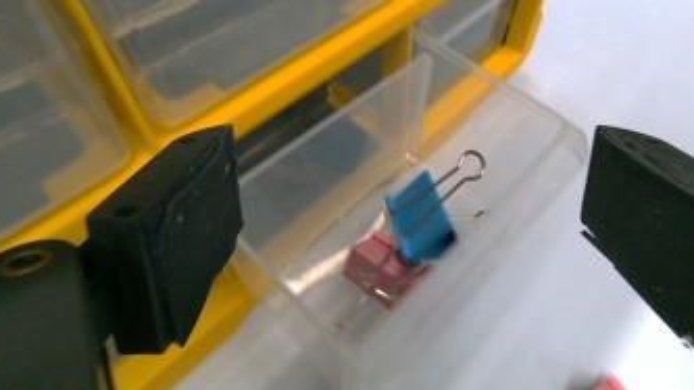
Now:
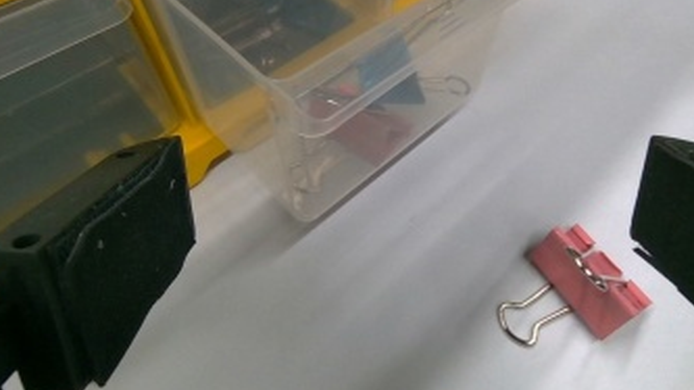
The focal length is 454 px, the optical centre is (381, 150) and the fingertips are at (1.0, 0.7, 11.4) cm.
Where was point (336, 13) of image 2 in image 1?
[364, 143]
